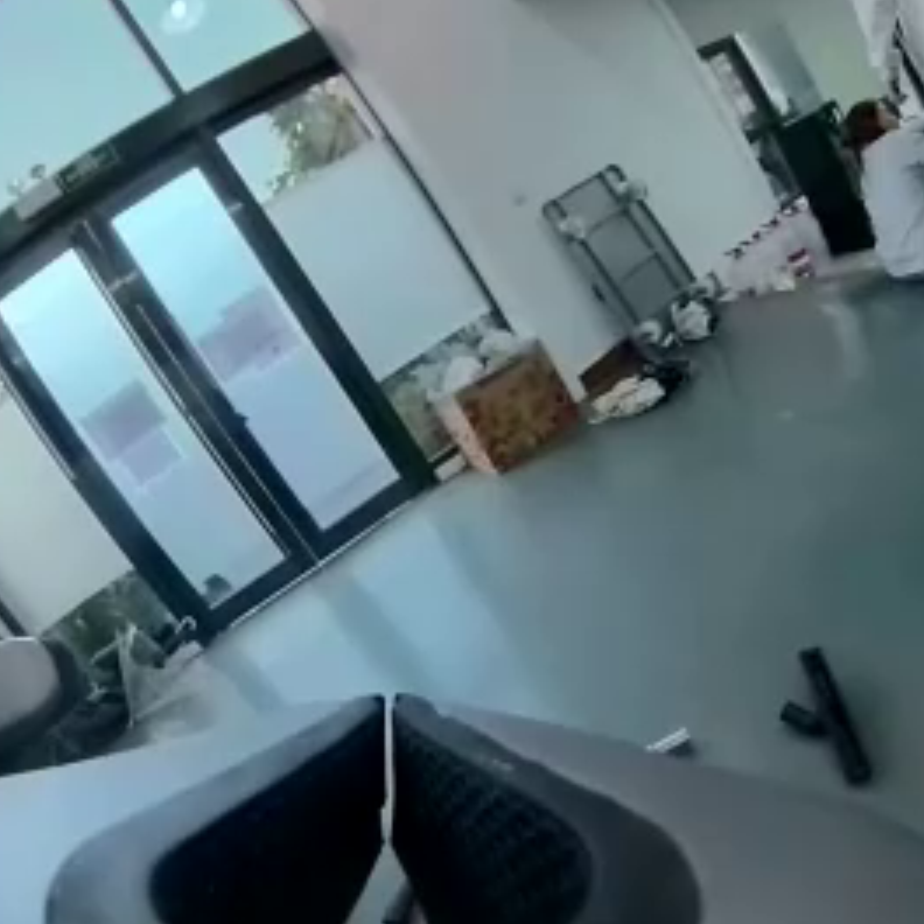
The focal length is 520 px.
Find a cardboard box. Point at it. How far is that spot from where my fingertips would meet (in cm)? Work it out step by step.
Where the fingertips would meet: at (361, 681), depth ~ 10.7 cm
Cardboard box: at (509, 414), depth ~ 271.7 cm
Ahead = object depth - fingertip depth = 271.7 - 10.7 = 261.0 cm
Right of the fingertips ~ 60.9 cm
Down from the fingertips ~ -15.5 cm
Distance = sqrt(ahead**2 + right**2 + down**2) = sqrt(261.0**2 + 60.9**2 + (-15.5)**2) = 268.5 cm
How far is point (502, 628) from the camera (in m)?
1.58
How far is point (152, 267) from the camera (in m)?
2.69
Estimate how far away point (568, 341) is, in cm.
297.7
